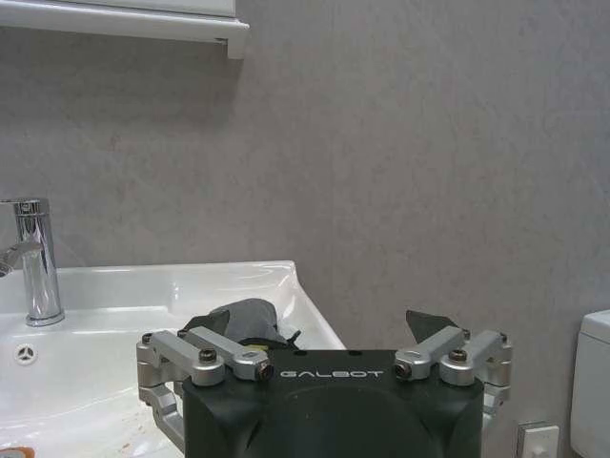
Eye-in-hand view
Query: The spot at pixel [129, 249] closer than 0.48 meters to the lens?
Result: Nope.
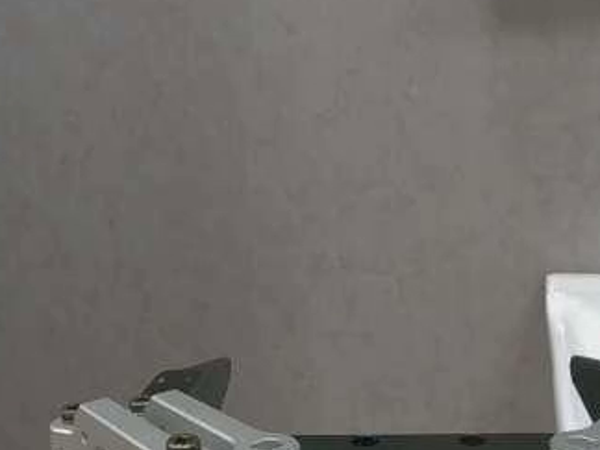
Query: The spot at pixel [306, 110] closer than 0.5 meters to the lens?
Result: Yep.
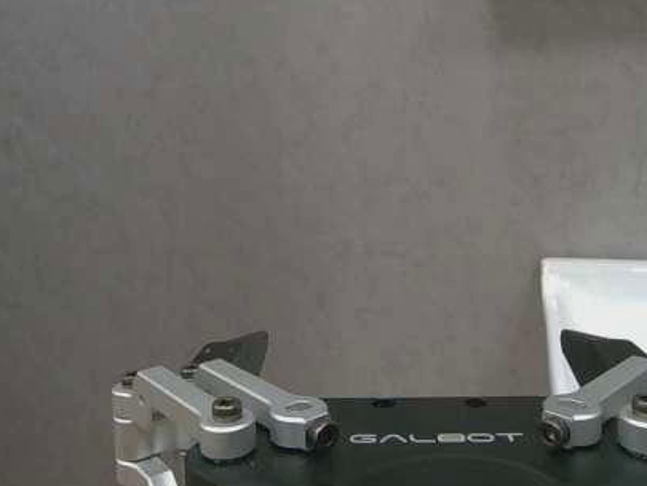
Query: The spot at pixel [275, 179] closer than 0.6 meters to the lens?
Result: Yep.
